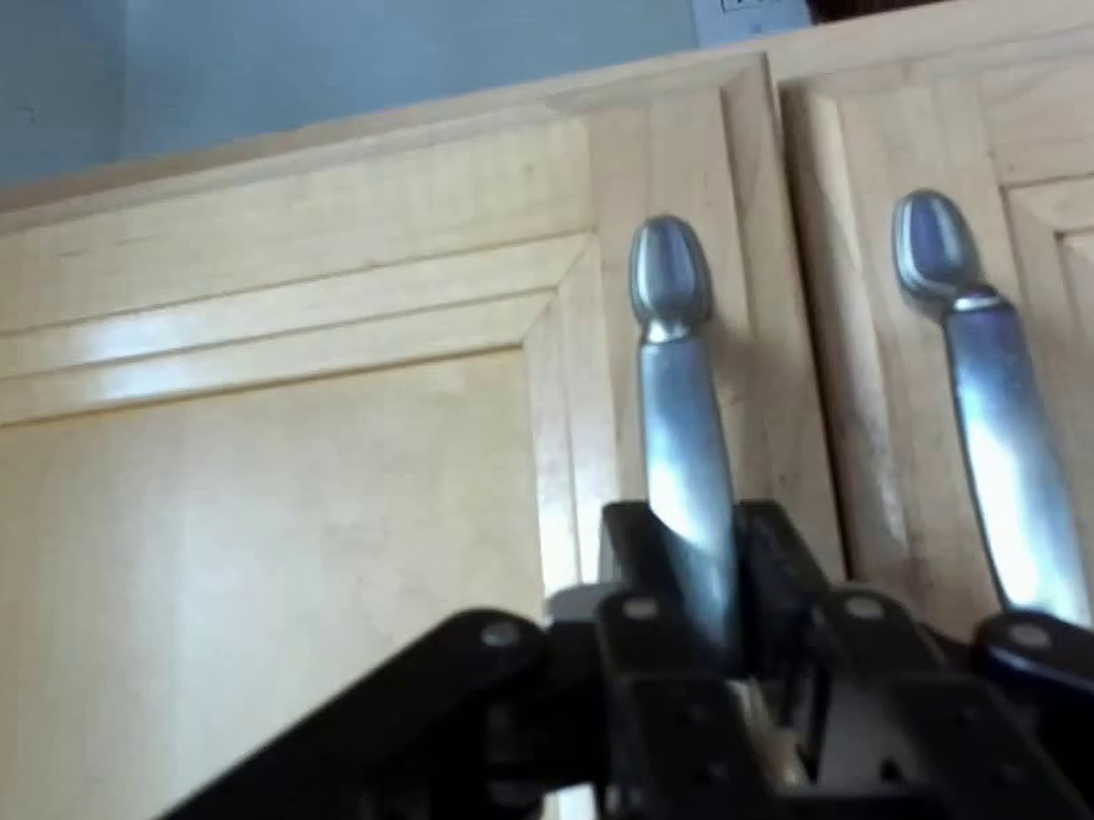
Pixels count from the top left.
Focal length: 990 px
Prompt: I'm about to grab the curved silver metal handle at (690, 486). How wide is it? In millimetres, please.
Response: 14 mm

Prompt: From where this photo was taken, how far away is the curved silver metal handle at (690, 486)? In millimetres, please.
Response: 162 mm

